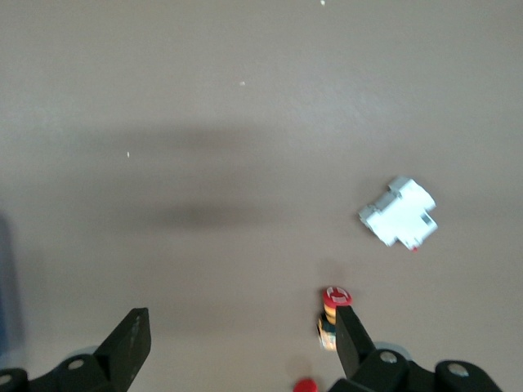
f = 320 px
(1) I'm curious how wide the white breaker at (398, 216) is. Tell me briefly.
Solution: Around 7.7 centimeters, I'd say.
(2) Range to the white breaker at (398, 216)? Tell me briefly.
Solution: Roughly 38.0 centimeters from the viewpoint.
